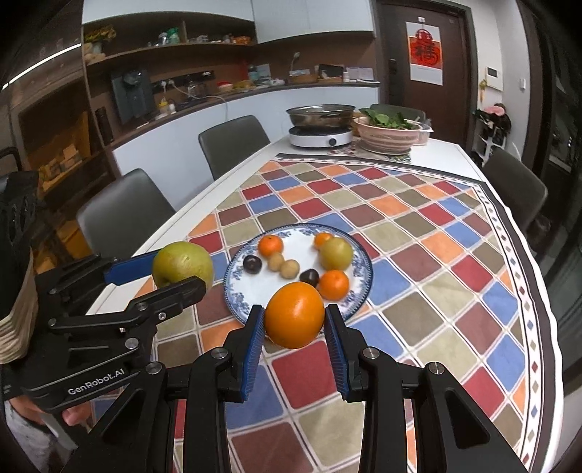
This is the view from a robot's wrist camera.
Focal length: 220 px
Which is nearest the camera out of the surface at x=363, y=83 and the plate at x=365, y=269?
the plate at x=365, y=269
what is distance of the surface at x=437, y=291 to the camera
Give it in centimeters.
27.5 centimeters
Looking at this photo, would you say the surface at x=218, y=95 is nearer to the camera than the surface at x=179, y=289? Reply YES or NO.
NO
